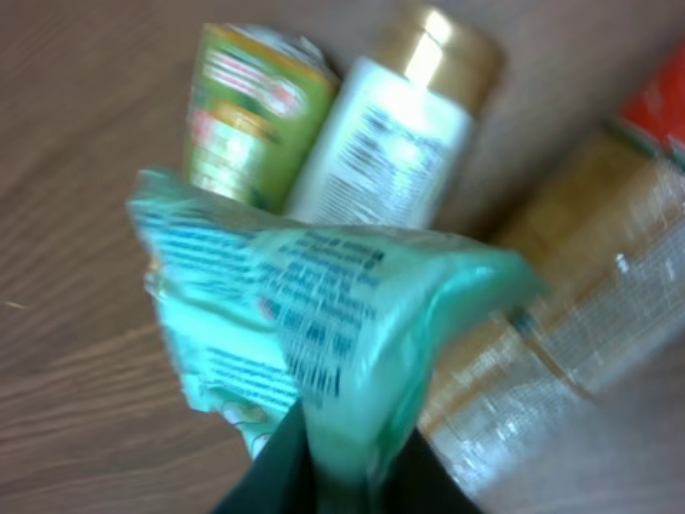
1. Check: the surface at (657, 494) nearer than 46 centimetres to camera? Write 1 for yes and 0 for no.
1
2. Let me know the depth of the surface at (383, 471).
0.064 metres
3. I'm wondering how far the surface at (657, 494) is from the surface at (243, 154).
0.254 metres
